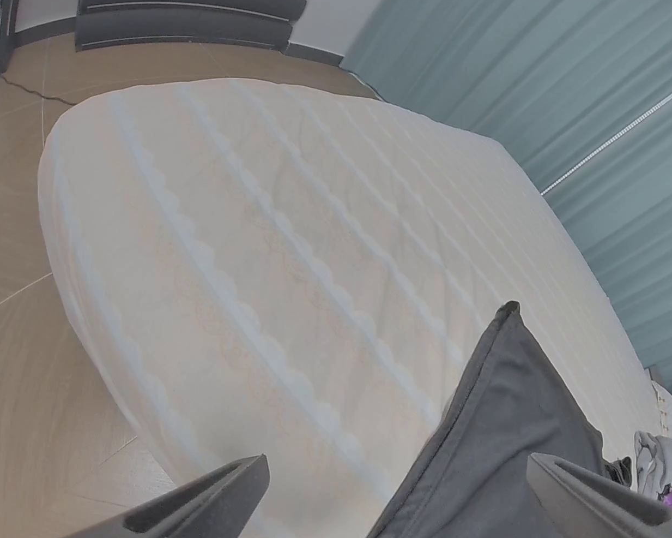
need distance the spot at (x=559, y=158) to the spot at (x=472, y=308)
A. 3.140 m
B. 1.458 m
B.
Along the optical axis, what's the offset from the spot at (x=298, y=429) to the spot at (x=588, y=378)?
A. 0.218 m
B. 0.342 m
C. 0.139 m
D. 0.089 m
A.
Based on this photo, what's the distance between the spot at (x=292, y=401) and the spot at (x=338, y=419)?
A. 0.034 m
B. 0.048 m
A.
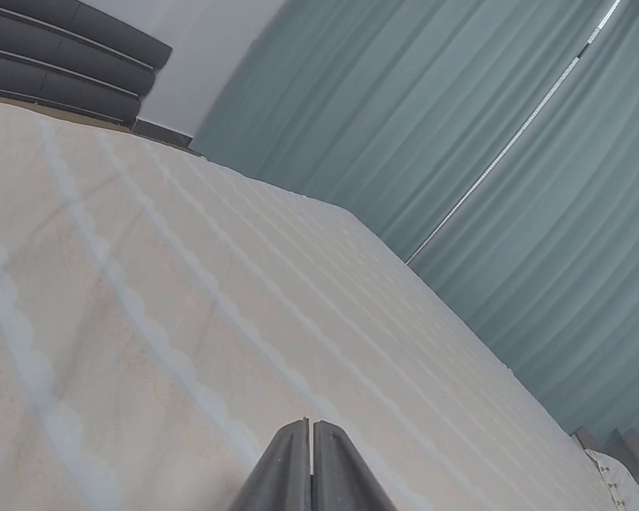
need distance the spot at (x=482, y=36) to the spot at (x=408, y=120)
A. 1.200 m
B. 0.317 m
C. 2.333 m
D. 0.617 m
D.
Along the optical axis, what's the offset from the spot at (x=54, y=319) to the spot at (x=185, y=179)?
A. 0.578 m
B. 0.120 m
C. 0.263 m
C.
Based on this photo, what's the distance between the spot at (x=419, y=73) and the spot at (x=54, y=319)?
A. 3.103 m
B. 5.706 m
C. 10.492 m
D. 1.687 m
D.
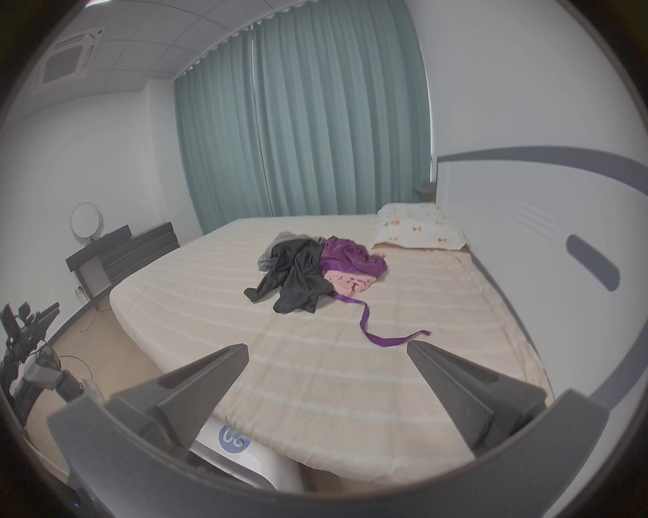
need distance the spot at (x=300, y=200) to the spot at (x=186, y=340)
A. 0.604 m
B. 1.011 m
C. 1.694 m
C.
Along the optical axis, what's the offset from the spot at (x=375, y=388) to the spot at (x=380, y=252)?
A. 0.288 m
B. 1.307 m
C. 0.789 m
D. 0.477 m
D.
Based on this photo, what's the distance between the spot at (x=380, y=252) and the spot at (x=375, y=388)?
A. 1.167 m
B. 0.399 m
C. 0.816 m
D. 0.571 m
D.
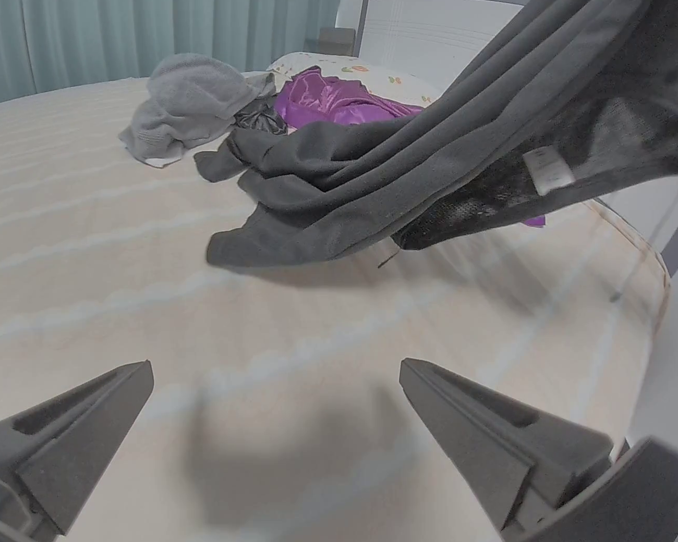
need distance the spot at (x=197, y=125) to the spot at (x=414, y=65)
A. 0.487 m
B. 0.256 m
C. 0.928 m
C.
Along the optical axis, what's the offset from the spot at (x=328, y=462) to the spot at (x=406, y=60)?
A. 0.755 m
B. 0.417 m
A.
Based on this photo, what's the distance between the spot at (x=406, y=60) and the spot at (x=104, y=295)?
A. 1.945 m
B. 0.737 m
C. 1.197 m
C.
